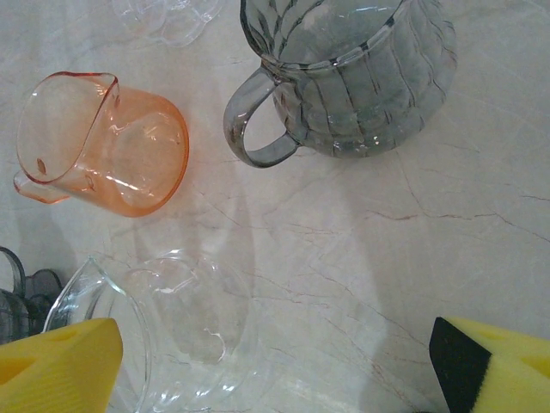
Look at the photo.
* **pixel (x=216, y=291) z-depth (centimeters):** 25
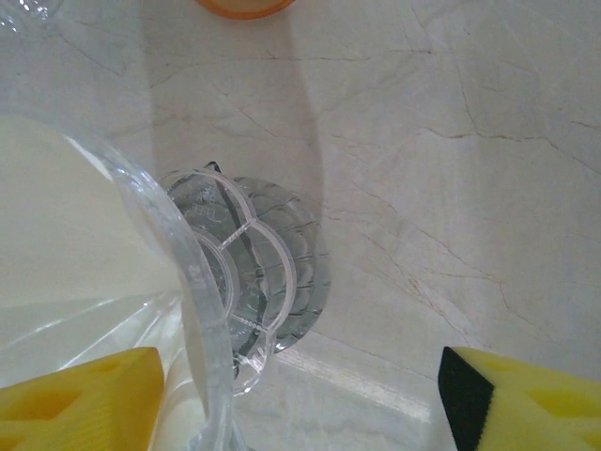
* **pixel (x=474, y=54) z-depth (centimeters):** 22
